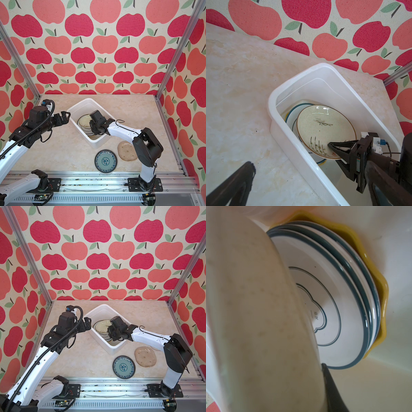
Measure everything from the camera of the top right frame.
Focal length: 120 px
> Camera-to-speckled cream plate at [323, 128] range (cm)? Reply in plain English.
That's 35.5 centimetres.
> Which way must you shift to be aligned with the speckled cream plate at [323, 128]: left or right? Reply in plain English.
Going by the photo, right.
